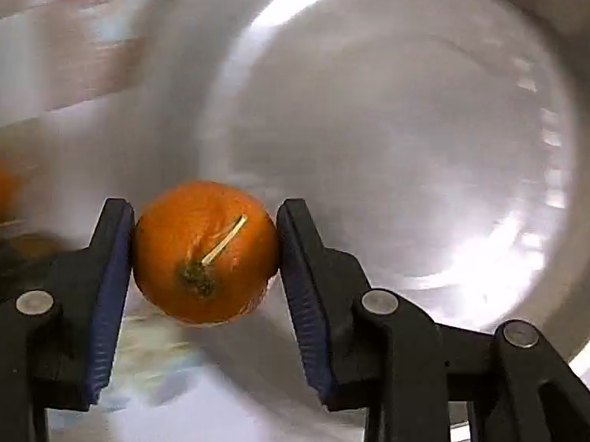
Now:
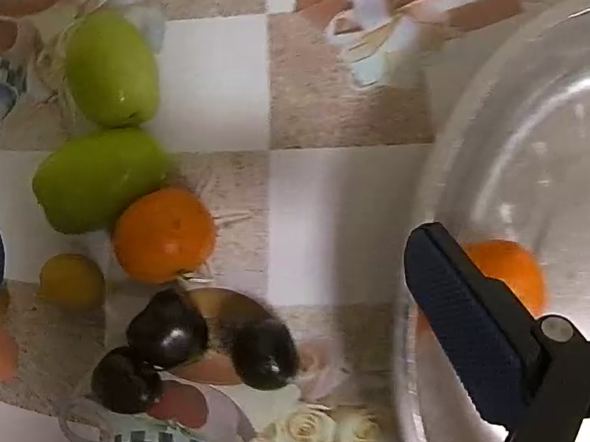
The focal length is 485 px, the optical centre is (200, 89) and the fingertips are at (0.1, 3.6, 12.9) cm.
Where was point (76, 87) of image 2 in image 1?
out of view
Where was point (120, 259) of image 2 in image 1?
out of view
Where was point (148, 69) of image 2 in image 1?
out of view
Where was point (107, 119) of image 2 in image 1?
out of view
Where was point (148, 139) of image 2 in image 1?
out of view
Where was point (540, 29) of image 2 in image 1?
out of view
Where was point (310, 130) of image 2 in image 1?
[75, 89]
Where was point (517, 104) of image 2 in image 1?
[235, 25]
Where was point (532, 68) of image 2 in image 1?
out of view
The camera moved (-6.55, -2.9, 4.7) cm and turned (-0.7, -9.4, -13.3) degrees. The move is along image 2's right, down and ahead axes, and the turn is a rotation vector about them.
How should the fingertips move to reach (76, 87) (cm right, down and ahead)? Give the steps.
Same point in image 1: out of view, so can't triangulate
Depth by eye ≈ 19.1 cm
Right of the camera = (x - centre x) · depth / focal length = (76 - 200) · 19.1 / 485 = -4.9 cm
Down from the camera = (y - centre y) · depth / focal length = (87 - 89) · 19.1 / 485 = -0.1 cm
From the fingertips = (right, down, depth) - fingertips = (-4.9, -0.1, 19.1) - (0.1, 3.6, 12.9) = (-5.0, -3.7, 6.2) cm
Would closing now pinch that exact spot? no
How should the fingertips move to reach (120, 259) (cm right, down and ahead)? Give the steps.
Same point in image 1: out of view, so can't triangulate
Depth by eye ≈ 16.5 cm
Right of the camera ≈ -2.8 cm
Down from the camera ≈ 6.1 cm
From the fingertips = (right, down, depth) - fingertips = (-2.8, 6.1, 16.5) - (0.1, 3.6, 12.9) = (-2.9, 2.5, 3.6) cm
Would closing now pinch that exact spot? no
